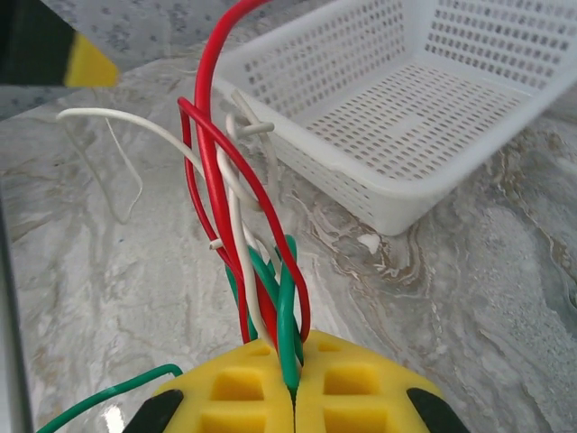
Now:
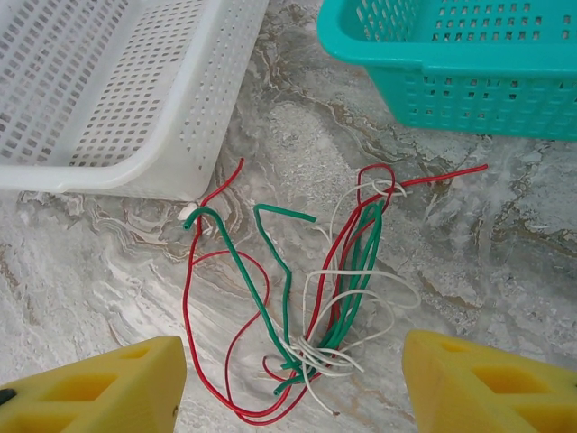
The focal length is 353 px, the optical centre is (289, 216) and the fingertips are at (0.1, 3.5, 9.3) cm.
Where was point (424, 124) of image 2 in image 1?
out of view
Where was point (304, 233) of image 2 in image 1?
[470, 329]
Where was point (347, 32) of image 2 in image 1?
out of view
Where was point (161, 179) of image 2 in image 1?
[391, 206]
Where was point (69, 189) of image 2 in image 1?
[332, 170]
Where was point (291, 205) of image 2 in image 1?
[469, 298]
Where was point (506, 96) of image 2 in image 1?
out of view
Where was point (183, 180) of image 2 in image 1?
[398, 218]
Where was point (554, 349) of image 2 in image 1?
out of view
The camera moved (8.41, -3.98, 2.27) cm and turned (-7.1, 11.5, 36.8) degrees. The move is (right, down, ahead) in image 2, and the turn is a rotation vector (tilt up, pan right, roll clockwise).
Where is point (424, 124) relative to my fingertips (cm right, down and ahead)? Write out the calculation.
Match in image 1: out of view, so can't triangulate
Depth ≈ 25.1 cm
Right of the camera = (x - centre x) × depth / focal length = (424 - 289) × 25.1 / 353 = 9.6 cm
Down from the camera = (y - centre y) × depth / focal length = (124 - 216) × 25.1 / 353 = -6.5 cm
Offset = (right, down, depth) - fingertips = (9.6, -6.5, 25.1) - (0.1, 3.5, 9.3) = (9.5, -10.0, 15.8) cm
Would closing now pinch that exact spot? no
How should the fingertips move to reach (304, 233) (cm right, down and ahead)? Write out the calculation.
Match in image 1: (470, 329)
Lens distortion: small
With the camera's turn undone = (470, 329) rotated by (7.1, -11.5, -36.8) degrees = (405, 181)
Shift in x = 405 - 304 = 101 px
Pixels from centre = 405 - 289 = 116 px
Depth = (focal length × move right - pixels from centre × move ahead) / shift = (353 × 8.41 - 116 × 2.27) / 101 = (2968.73 - 263.32) / 101 = 2705.41 / 101 = 26.8 cm
Right of the camera = (x - centre x) × depth / focal length = (304 - 289) × 26.8 / 353 = 1.1 cm
Down from the camera = (y - centre y) × depth / focal length = (233 - 216) × 26.8 / 353 = 1.3 cm
Offset = (right, down, depth) - fingertips = (1.1, 1.3, 26.8) - (0.1, 3.5, 9.3) = (1.0, -2.2, 17.5) cm
Would closing now pinch that exact spot? no
